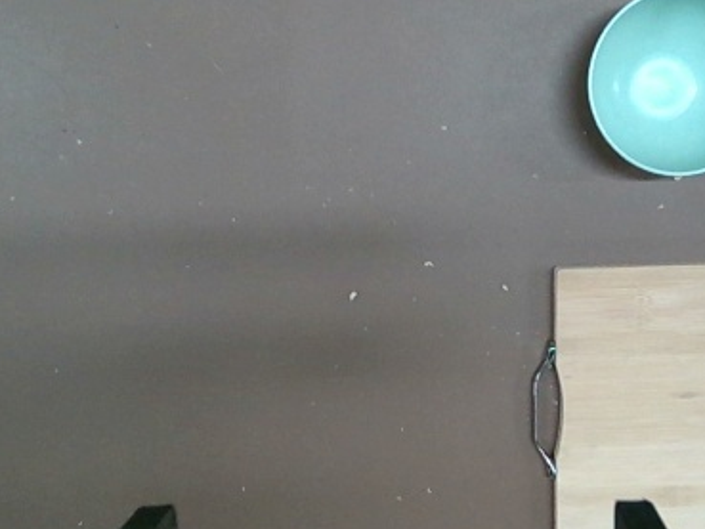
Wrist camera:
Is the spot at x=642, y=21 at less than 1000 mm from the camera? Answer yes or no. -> yes
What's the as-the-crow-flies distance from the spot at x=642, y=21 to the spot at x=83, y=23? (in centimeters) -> 42.3
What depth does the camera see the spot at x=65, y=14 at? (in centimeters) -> 59.1
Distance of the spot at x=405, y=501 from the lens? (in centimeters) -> 62.4
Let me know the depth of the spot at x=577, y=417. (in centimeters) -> 58.2
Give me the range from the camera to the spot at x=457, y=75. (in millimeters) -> 560
